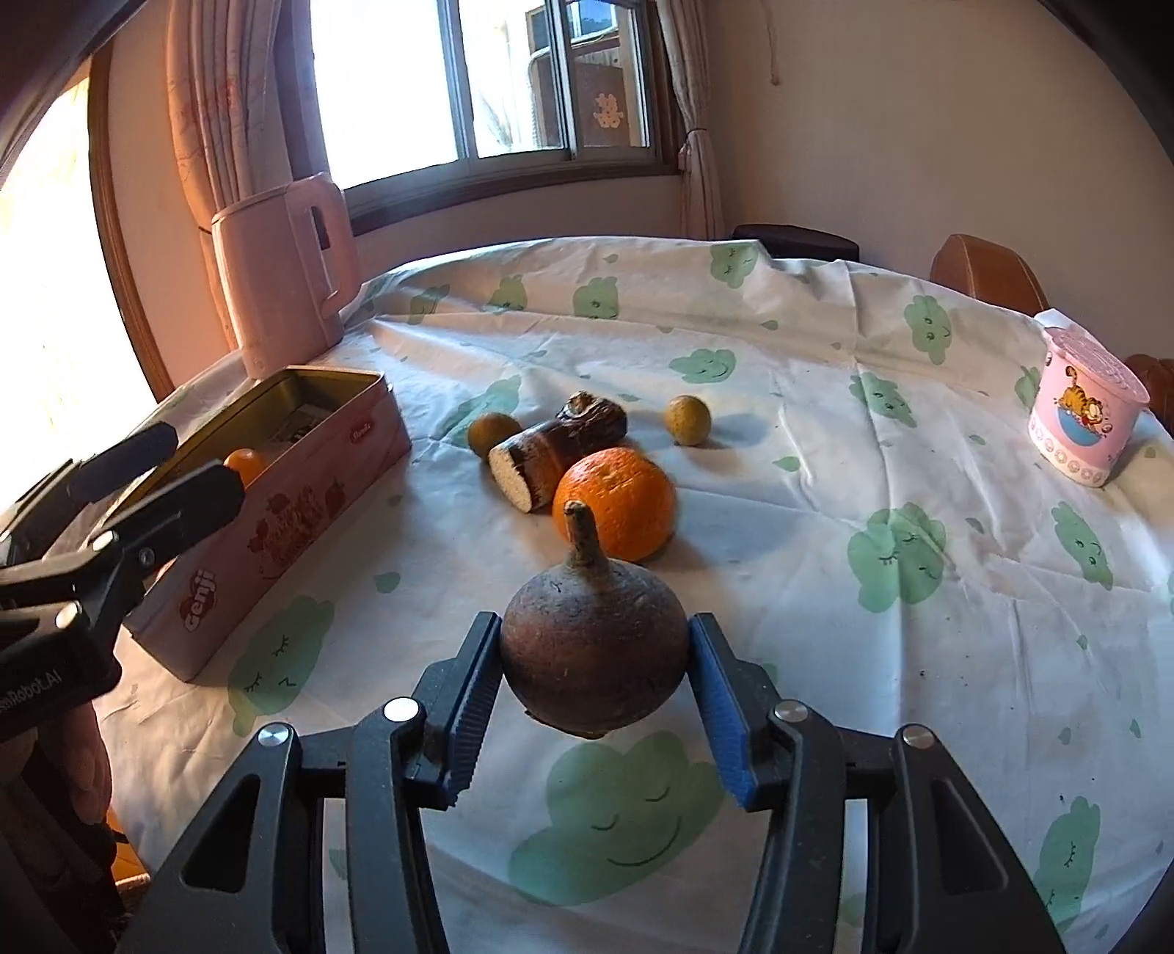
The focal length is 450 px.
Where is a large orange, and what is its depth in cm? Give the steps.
Pixel: (629, 494)
Edge pixels: (561, 480), (674, 523)
Span in pixels = √((674 − 561)² + (523 − 480)²) = 121 px
Actual span ≈ 4.5 cm
Depth = focal length × actual span ÷ span in pixels = 450 × 4.5 ÷ 121 = 16.7 cm
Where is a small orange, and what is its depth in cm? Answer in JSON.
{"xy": [246, 461], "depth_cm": 21.6}
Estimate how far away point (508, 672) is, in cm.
10.2
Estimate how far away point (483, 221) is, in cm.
123.5
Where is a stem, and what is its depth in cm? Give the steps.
Pixel: (580, 521)
Edge pixels: (584, 503), (586, 567)
Span in pixels = √((586 − 584)² + (567 − 503)²) = 64 px
Actual span ≈ 1.6 cm
Depth = focal length × actual span ÷ span in pixels = 450 × 1.6 ÷ 64 = 11.2 cm
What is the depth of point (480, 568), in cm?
17.8
